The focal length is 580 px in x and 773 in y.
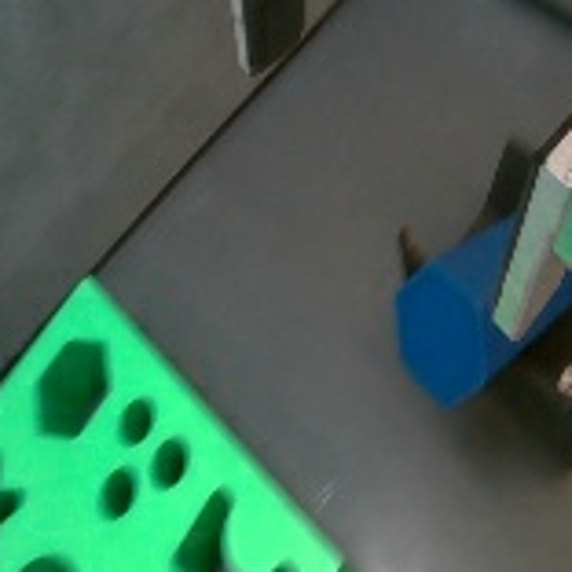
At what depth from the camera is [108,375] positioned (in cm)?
41.8

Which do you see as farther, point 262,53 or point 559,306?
point 559,306

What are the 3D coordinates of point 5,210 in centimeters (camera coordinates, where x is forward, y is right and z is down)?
(44.3, -20.5, -4.2)

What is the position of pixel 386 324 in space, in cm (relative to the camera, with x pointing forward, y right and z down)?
(38.0, 6.8, 1.9)

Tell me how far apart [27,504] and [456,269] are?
0.877ft

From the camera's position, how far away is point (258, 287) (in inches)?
16.55

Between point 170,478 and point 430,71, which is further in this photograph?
point 430,71

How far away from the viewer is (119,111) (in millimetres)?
458

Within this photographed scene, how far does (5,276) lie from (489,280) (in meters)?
0.360

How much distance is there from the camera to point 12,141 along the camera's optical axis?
0.440 meters

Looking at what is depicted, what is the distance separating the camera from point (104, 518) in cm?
33.1

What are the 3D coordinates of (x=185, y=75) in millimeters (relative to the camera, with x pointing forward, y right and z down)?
(469, -80, -127)

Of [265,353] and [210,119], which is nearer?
[265,353]

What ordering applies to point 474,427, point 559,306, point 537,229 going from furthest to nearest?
point 474,427
point 559,306
point 537,229

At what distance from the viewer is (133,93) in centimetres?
46.0

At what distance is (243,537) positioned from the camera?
0.995 ft

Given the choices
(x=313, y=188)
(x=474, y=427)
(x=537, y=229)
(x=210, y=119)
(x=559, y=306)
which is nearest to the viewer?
(x=537, y=229)

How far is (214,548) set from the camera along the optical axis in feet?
1.122

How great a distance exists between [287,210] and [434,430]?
16.9 centimetres

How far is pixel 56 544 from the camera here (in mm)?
334

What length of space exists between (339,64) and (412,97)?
0.072m

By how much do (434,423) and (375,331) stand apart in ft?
0.200

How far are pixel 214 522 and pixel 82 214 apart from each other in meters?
0.222
